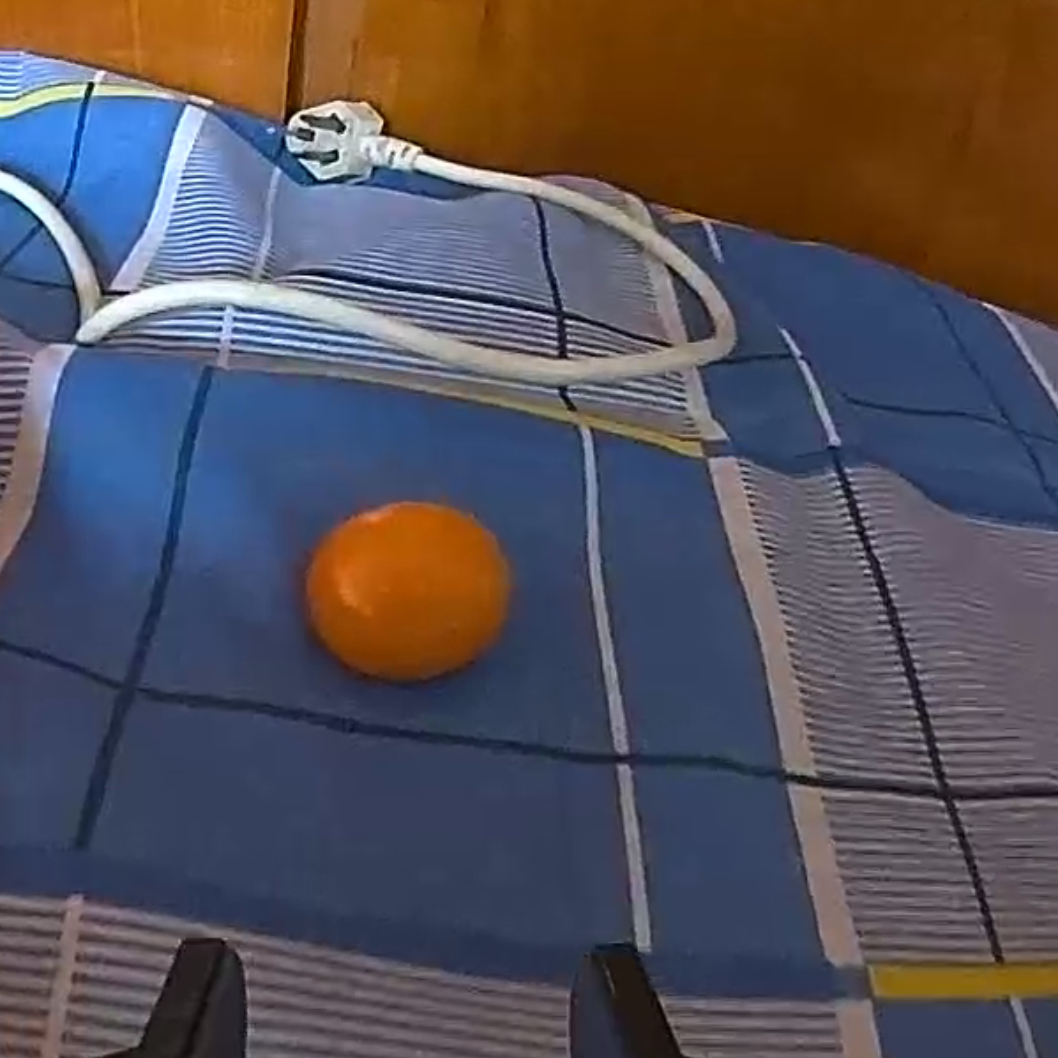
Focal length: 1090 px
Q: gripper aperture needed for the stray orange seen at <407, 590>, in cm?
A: 3.9cm.
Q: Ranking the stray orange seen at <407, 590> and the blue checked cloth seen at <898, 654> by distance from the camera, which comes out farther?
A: The blue checked cloth.
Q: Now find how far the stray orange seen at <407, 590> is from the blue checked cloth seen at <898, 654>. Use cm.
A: 12.6cm.
